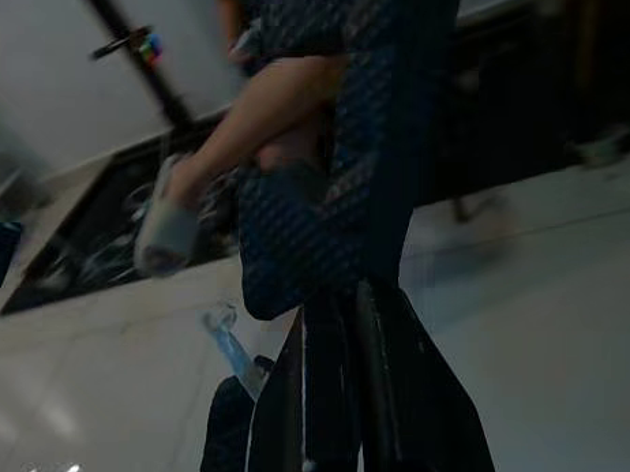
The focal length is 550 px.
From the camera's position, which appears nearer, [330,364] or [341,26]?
[330,364]

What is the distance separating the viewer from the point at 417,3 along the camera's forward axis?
101 mm

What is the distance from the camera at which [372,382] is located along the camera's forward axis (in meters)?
0.07

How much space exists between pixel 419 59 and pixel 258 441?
7.4cm

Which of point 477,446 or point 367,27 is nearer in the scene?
point 477,446

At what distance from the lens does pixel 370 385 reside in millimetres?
75

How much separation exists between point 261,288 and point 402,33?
0.06 metres

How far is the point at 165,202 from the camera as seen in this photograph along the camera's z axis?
1.04m

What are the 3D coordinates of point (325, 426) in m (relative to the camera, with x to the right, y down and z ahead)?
(0.001, 0.023, 0.070)

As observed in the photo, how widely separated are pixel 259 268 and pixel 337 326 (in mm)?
39

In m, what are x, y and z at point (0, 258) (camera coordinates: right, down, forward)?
(-0.124, 0.009, 0.219)

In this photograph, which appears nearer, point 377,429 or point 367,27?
point 377,429

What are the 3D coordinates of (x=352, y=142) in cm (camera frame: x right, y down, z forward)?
(0.7, -1.8, 10.7)

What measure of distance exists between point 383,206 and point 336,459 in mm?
56

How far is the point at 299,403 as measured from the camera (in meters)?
0.07

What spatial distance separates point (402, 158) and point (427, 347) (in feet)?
0.13

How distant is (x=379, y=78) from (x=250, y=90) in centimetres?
87.7

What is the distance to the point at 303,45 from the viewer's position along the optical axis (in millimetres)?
123

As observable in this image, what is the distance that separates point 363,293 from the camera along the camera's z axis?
0.09 meters

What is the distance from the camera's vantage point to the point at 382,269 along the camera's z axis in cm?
11.4

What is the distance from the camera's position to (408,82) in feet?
0.35
